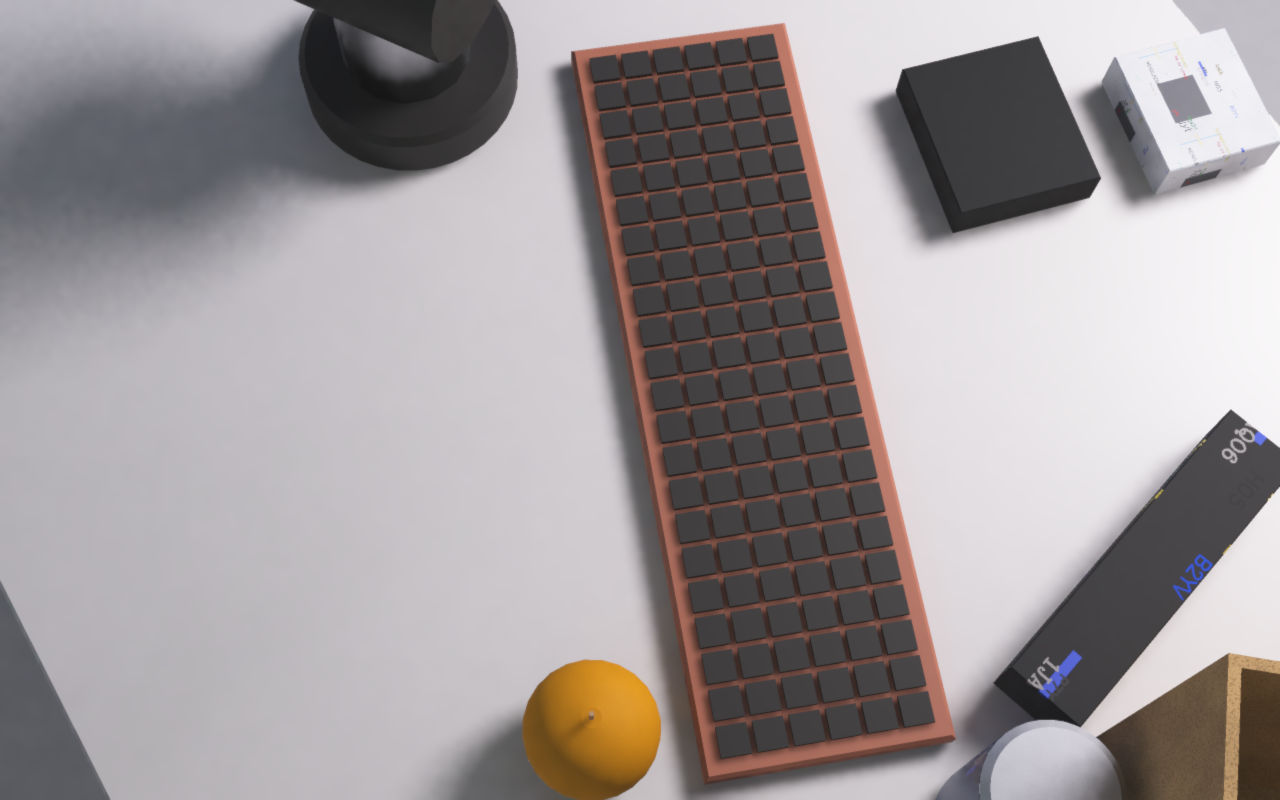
Operator: How far away does the keyboard @ (755,410) sit from the point where this was shot (centimeters)? Digits only.
Robot: 92
Operator: Say the depth of the point at (1162,619). Report lengths in centimeters. Digits only.
Robot: 86
Operator: The point at (461,91) is how far from the camera (centimeters)? Digits only.
Robot: 96
Operator: Tell me how far into the scene the point at (1224,538) sits, measured from the camera. Report lengths in centimeters. Digits only.
Robot: 87
Operator: In terms of distance to the camera, which is greater: the point at (311,696) or the point at (1056,17)?
Robot: point at (1056,17)
Operator: Please tell me the depth of the box @ (1190,111) as seen from the camera. Report lengths in centimeters. Digits only.
Robot: 98
Operator: Give the depth of the point at (829,480) relative to the camera. Report lengths in centimeters. Digits only.
Robot: 90
Operator: Work out how far the point at (185,121) is from the camera's viewpoint. Report lengths in centimeters. Digits only.
Robot: 99
